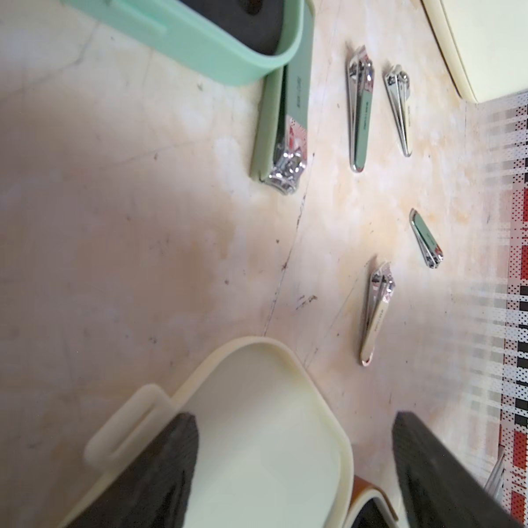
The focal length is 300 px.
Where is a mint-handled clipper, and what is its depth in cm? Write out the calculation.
Pixel: (278, 163)
Edge pixels: (263, 91), (308, 98)
Size in the image = sqrt((308 - 263)^2 + (98 - 91)^2) = 46 px
Real size ≈ 1.8 cm
Depth = focal length * real size / size in the image = 300 * 1.8 / 46 = 11.7 cm
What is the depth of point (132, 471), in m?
0.07
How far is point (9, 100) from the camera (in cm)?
6.5
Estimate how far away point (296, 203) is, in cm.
13.4
